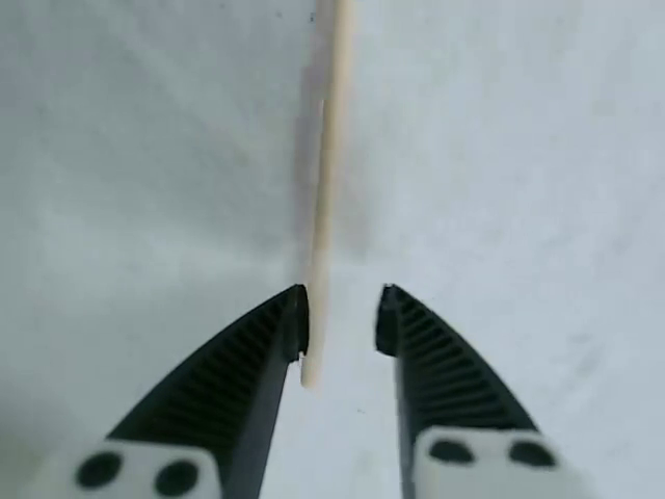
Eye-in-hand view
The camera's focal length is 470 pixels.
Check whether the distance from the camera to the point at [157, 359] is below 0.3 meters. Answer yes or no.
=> Yes
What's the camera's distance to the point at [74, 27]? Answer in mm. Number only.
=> 118
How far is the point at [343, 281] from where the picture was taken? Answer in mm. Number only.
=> 162
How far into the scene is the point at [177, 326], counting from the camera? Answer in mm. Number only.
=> 165
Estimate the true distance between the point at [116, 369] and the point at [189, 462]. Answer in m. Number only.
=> 0.110
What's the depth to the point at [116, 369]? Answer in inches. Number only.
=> 6.8
